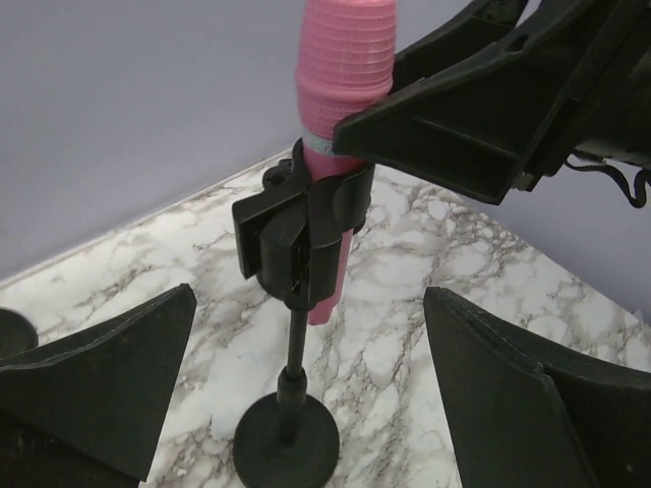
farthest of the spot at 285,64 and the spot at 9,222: The spot at 285,64
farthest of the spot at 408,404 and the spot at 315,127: The spot at 408,404
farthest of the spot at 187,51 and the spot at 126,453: The spot at 187,51
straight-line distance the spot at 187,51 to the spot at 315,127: 0.387m
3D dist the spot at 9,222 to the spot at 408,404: 0.505m
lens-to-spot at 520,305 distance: 0.624m
